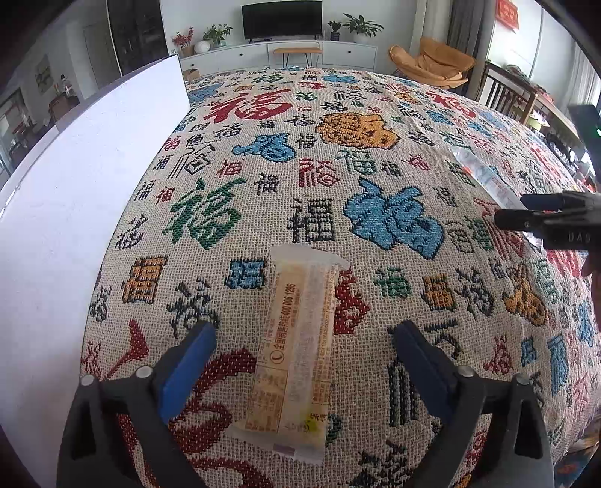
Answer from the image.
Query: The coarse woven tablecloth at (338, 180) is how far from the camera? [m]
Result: 0.17 metres
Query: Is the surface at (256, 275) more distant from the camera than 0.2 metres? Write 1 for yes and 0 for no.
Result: 0
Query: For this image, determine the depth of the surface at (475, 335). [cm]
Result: 11 centimetres
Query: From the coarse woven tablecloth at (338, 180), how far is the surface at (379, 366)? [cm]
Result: 13 centimetres
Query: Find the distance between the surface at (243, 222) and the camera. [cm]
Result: 15 centimetres
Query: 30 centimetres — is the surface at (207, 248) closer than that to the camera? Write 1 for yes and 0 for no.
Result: 1
